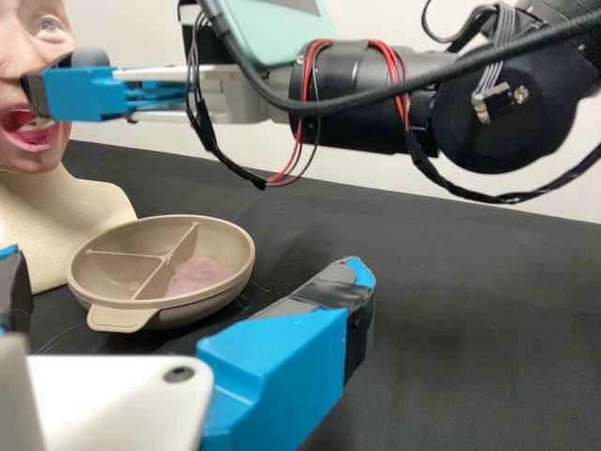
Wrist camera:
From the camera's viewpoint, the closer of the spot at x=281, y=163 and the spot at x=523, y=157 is the spot at x=523, y=157.
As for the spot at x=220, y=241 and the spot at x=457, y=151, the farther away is the spot at x=220, y=241.
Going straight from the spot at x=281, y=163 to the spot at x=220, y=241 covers 34 cm.
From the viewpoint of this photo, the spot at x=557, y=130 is 23 cm away.
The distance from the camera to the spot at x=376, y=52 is 26 cm.
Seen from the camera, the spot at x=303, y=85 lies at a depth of 26 cm.
